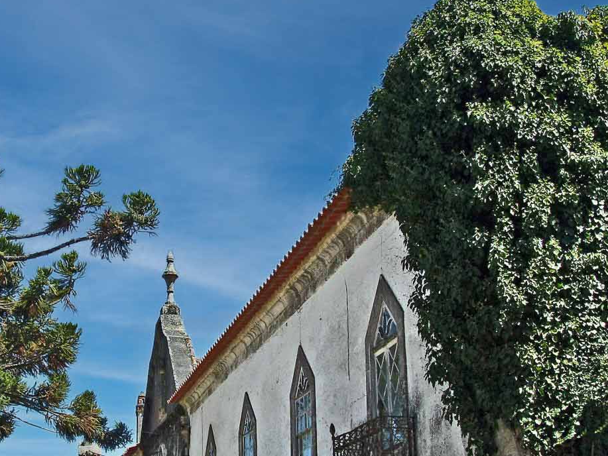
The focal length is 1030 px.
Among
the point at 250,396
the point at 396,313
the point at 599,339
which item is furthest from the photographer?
the point at 250,396

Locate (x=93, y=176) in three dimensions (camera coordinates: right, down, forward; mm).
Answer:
(-5656, -1388, 27289)

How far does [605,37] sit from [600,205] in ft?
7.56

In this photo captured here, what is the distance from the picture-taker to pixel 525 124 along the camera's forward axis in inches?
439

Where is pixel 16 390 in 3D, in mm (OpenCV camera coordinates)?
(-7255, 4095, 25247)

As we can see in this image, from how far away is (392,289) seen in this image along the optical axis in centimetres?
1410

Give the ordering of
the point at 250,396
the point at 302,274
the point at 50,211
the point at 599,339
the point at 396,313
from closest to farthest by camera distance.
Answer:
the point at 599,339, the point at 396,313, the point at 302,274, the point at 250,396, the point at 50,211

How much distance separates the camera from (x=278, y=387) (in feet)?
63.2

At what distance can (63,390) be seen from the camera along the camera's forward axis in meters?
26.9

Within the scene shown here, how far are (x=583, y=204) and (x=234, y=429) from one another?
13.1 metres

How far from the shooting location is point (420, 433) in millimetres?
12990

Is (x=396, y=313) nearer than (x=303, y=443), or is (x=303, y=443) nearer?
(x=396, y=313)

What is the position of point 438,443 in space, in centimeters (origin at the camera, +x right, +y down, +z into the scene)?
(161, 260, 1251)

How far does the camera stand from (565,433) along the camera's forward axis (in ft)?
33.6

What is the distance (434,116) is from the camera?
11.7m

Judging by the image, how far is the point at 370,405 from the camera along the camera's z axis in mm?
14580

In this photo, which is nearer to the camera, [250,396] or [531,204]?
[531,204]

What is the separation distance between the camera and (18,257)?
26.9 meters

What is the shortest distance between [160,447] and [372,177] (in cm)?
2067

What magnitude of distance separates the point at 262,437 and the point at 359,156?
29.3ft

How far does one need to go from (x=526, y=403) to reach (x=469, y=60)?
149 inches

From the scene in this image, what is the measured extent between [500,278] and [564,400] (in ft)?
4.41

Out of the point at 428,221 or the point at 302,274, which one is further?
the point at 302,274
